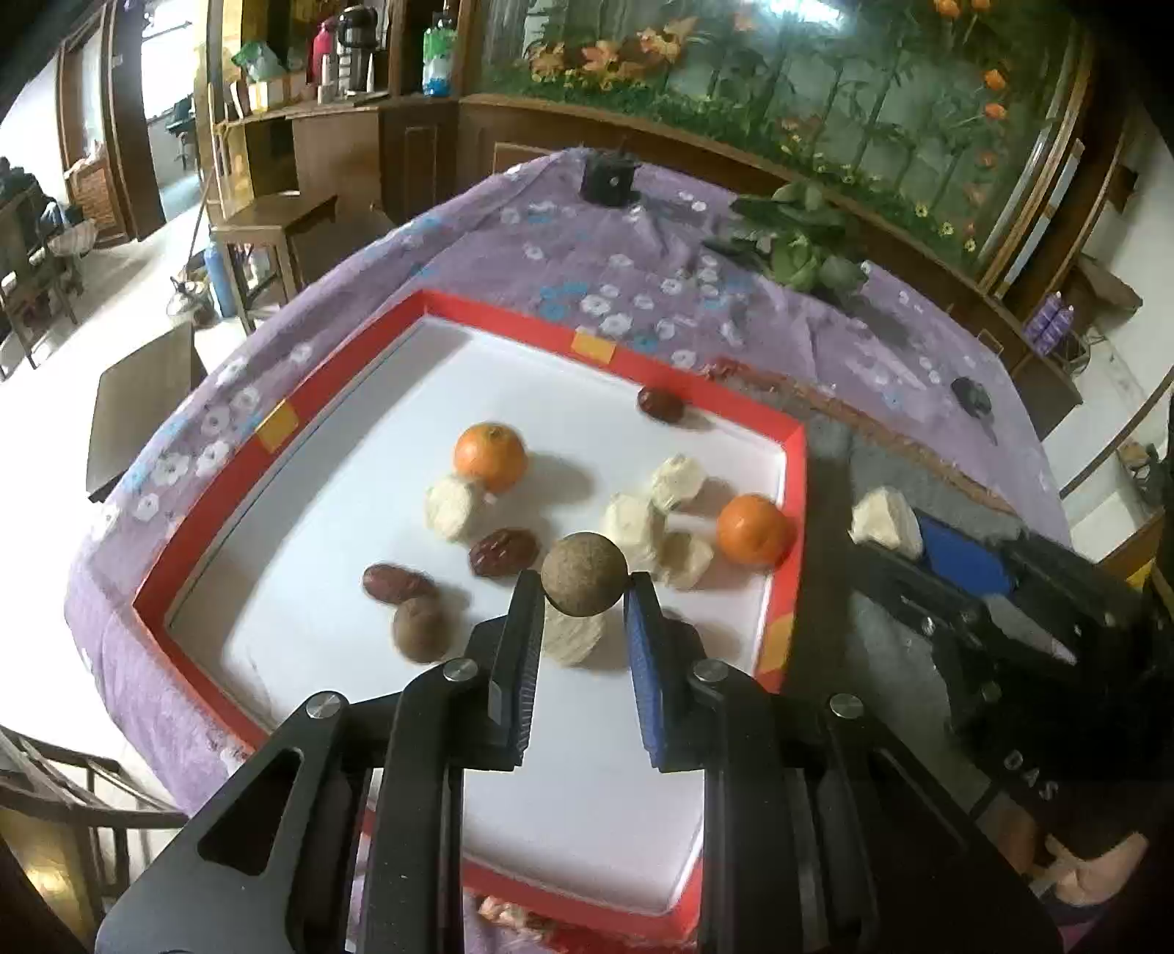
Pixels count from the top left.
Given the location of the red-rimmed white tray at (254, 604), the move that brings the small round brown fruit ball at (585, 568) there in camera terms is 15 centimeters left, 4 centimeters down and 5 centimeters forward.
Left/right direction to push the red-rimmed white tray at (254, 604) to the orange fruit at (491, 452): right.
Considering only the image's vertical axis, the way the red-rimmed white tray at (254, 604) lies from the orange fruit at (491, 452) is down.
the small round brown fruit ball at (585, 568) is the destination; in depth from the camera, the orange fruit at (491, 452) goes closer
